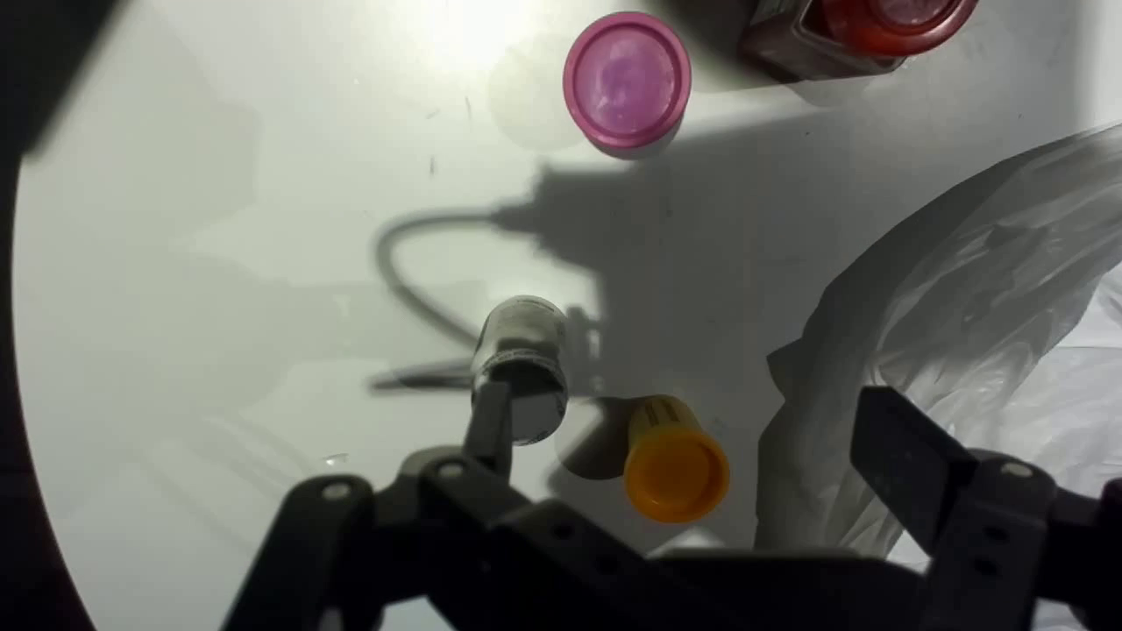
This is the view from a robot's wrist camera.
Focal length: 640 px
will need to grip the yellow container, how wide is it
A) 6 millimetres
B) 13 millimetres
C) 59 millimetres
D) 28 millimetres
C
